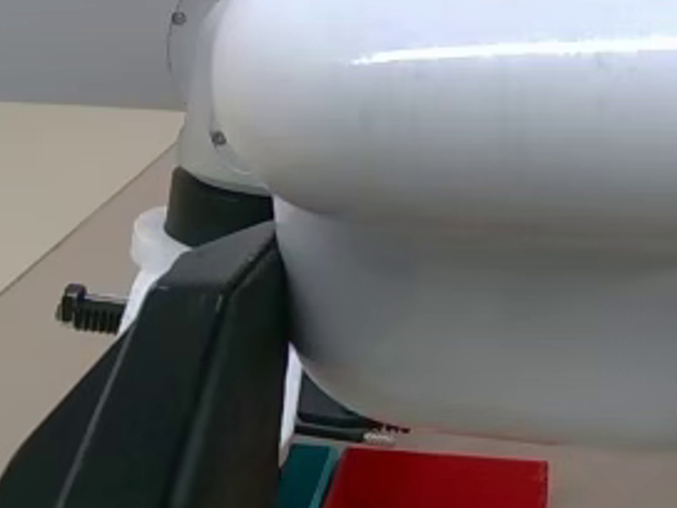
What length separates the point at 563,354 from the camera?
8.9 centimetres

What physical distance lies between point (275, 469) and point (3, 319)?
0.43m

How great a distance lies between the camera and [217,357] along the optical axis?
0.08m

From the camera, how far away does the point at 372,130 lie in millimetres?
75

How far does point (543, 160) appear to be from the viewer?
0.237 feet

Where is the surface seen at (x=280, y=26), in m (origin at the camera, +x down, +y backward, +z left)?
(-0.018, -0.077, 0.004)

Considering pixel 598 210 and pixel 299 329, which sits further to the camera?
pixel 299 329

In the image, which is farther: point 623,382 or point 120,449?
point 623,382

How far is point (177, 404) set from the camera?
70 millimetres

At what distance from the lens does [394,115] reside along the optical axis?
7.4 cm

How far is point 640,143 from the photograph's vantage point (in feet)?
0.23

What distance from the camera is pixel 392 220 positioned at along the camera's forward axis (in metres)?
0.08

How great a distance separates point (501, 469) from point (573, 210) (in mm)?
267

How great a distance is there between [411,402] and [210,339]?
2.6cm

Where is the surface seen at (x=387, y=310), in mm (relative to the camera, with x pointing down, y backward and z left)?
(5, -91, -5)

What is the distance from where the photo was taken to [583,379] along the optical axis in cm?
9.0

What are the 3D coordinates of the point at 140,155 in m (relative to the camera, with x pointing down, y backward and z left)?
(-0.067, -0.676, 0.132)

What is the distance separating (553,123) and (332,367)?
0.04 metres

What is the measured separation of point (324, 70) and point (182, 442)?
29 mm
